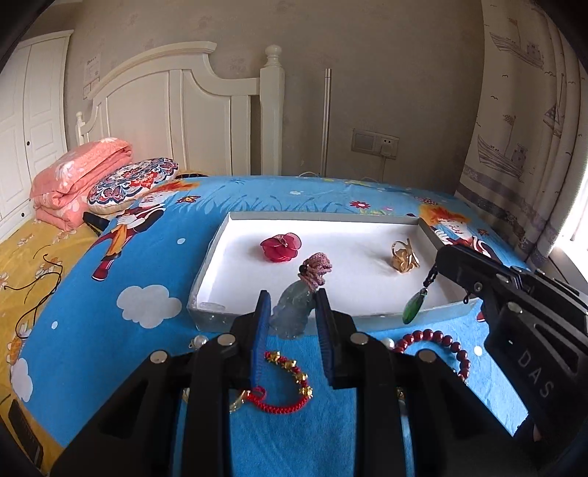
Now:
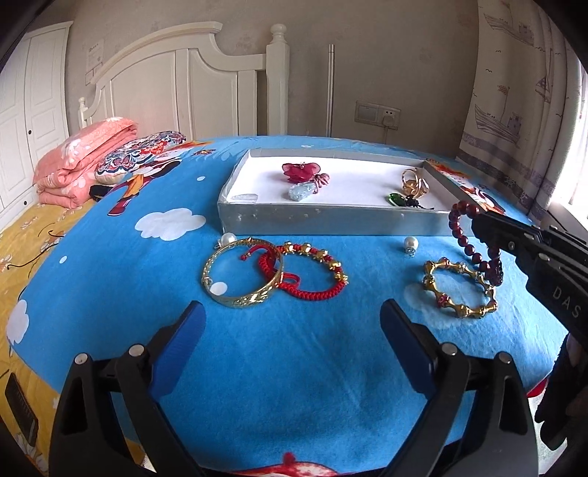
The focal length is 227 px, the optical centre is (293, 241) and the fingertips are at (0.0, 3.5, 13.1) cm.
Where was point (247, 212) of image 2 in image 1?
[217, 317]
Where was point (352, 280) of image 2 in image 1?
[316, 393]
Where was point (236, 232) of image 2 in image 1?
[210, 330]
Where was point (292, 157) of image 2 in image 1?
[274, 221]
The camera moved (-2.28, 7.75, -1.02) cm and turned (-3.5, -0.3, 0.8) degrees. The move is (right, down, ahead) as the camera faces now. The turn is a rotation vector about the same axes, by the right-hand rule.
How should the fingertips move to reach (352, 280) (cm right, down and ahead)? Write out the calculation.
Same point in image 1: (316, 393)
Lens distortion: too large to triangulate
Depth by eye ≈ 16.2 cm
Right of the camera = (x - centre x) * depth / focal length = (352 - 293) * 16.2 / 227 = 4.2 cm
Down from the camera = (y - centre y) * depth / focal length = (280 - 241) * 16.2 / 227 = 2.8 cm
Offset = (right, down, depth) - fingertips = (4.2, 2.8, 16.2) - (0.0, 3.5, 13.1) = (4.2, -0.7, 3.1) cm
Is that point where the fingertips would close? no
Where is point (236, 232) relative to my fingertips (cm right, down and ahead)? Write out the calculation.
Same point in image 1: (210, 330)
Lens distortion: too large to triangulate
Depth by eye ≈ 19.7 cm
Right of the camera ≈ -5.1 cm
Down from the camera ≈ -0.8 cm
Offset = (right, down, depth) - fingertips = (-5.1, -0.8, 19.7) - (0.0, 3.5, 13.1) = (-5.1, -4.3, 6.6) cm
Is that point where the fingertips would close? no
